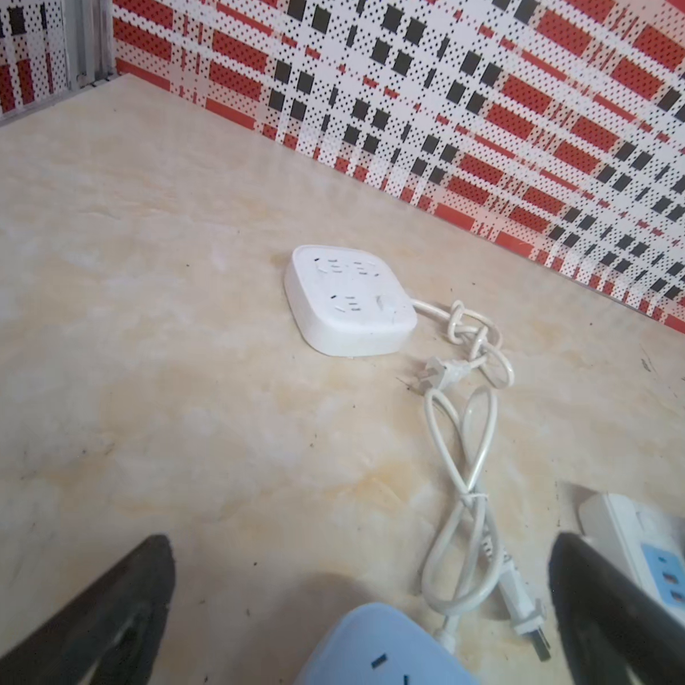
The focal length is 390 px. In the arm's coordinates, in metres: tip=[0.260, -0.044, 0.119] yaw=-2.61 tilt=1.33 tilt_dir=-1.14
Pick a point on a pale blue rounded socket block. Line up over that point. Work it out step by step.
Pale blue rounded socket block: pixel (387, 646)
Going straight down, the gripper lands at: (258, 659)
Offset right in the picture: about 0.048 m
Offset up in the picture: about 0.002 m
Picture right, in the arm's axes = (cos(yaw), sin(yaw)) = (cos(-2.61), sin(-2.61)) = (-0.862, -0.507)
Picture up, in the arm's axes = (-sin(yaw), cos(yaw)) = (0.507, -0.862)
Move = offset right * picture right + offset up * picture up = 0.048 * (-0.862, -0.507) + 0.002 * (0.507, -0.862) = (-0.040, -0.026) m
Goal = tip + move = (0.260, -0.044) + (-0.040, -0.026) = (0.220, -0.070) m
Length of the move = sqrt((-0.040)^2 + (-0.026)^2) = 0.048 m
Lined up before the move (within 0.02 m)? 0.048 >= 0.02, so no
